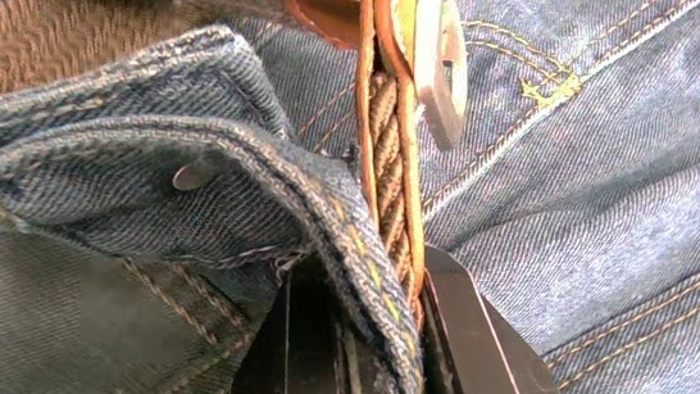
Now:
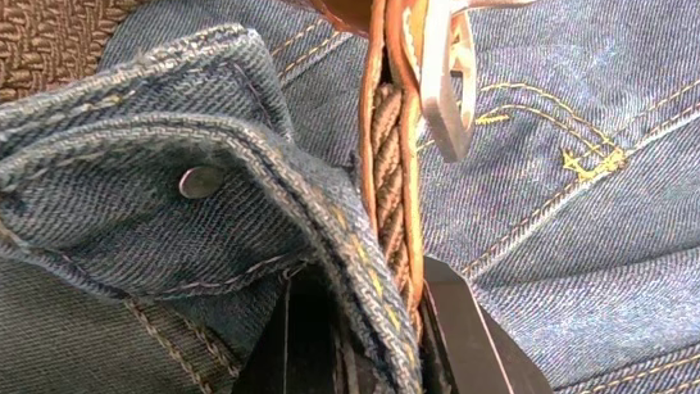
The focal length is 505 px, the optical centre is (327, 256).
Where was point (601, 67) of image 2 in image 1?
[553, 2]
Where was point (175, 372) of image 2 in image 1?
[181, 326]
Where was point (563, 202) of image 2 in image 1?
[525, 127]
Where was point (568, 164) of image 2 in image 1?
[527, 93]
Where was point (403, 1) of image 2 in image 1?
moved
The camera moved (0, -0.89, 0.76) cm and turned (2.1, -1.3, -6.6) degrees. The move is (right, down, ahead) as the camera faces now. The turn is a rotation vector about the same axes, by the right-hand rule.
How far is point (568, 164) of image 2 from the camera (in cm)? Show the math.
Same point in image 1: (527, 93)
Lens distortion: small
With the camera's turn undone = (527, 93) rotated by (-2.1, 1.3, 6.6) degrees = (555, 136)
Shift in y = 136 - 164 = -28 px
Pixels from centre = 136 - 256 = -120 px
Depth = (focal length × move down - pixels from centre × move ahead) / shift = (505 × (-0.89) - (-120) × 0.76) / (-28) = (-449.45 - (-91.2)) / (-28) = -358.25 / (-28) = 12.8 cm
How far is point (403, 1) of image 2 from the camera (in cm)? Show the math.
Same point in image 1: it moved, so can't triangulate
Estimated depth ≈ 6.8 cm
